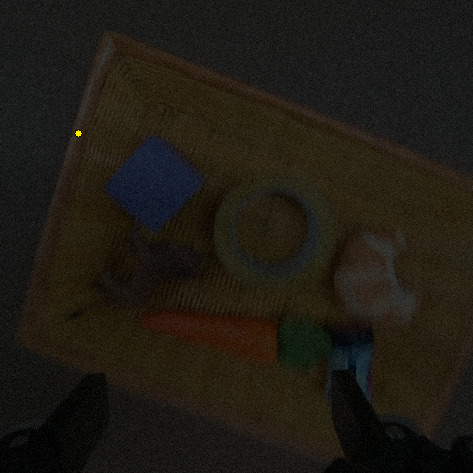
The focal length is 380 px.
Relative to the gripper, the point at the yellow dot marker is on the left.
